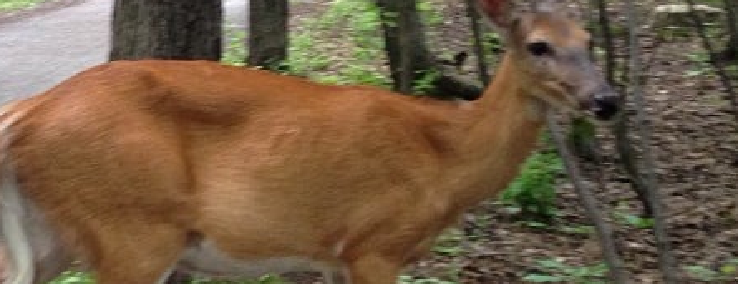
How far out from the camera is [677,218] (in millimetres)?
7854

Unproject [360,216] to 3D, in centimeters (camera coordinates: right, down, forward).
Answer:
(-3, 27, 450)

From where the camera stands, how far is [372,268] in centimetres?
446

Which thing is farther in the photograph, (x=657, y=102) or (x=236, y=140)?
(x=657, y=102)

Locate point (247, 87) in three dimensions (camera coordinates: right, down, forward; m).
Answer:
(-0.45, -0.20, 4.54)

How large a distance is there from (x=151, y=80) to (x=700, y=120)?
6.73 metres

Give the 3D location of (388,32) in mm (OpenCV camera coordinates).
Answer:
(154, -849, 9512)

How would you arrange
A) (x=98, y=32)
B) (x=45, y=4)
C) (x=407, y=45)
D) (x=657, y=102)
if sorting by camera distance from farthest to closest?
(x=45, y=4), (x=98, y=32), (x=657, y=102), (x=407, y=45)

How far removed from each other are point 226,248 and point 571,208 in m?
4.09

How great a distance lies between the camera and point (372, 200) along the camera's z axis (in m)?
4.52

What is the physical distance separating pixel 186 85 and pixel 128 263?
2.24 feet

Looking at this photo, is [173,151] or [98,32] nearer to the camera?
[173,151]

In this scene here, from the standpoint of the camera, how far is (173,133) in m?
4.30

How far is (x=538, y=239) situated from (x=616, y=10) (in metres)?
6.67

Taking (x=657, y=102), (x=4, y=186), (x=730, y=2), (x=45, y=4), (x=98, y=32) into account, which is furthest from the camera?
(x=45, y=4)

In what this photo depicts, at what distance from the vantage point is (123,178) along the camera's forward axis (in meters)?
4.14

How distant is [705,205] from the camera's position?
8077 mm

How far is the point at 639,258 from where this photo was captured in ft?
23.5

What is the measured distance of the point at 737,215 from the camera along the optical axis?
7.87 m

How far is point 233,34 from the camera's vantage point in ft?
52.4

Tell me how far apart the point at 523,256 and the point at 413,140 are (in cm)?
251

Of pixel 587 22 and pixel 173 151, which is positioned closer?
pixel 173 151

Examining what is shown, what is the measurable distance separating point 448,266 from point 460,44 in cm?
732
